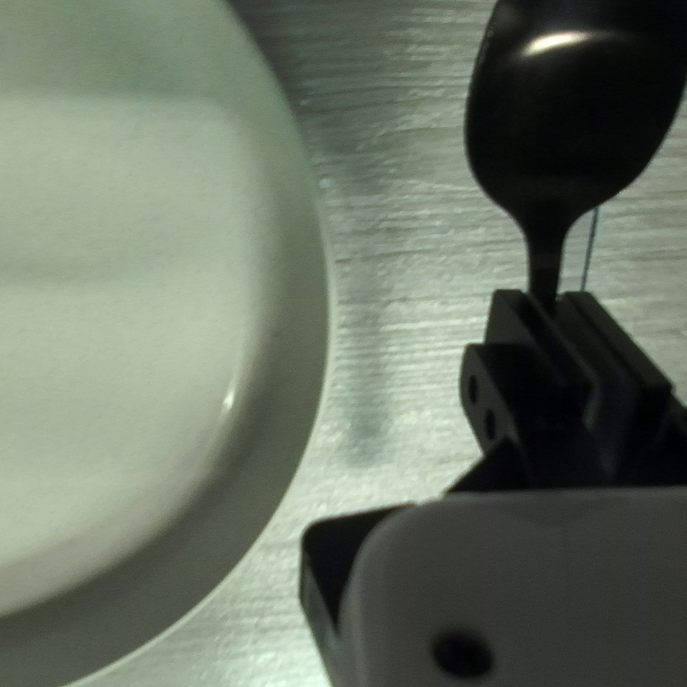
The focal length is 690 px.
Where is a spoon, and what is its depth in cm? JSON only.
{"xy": [584, 60], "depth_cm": 13.2}
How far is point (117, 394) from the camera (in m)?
0.210
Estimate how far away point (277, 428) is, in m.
0.221
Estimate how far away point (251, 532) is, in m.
0.221
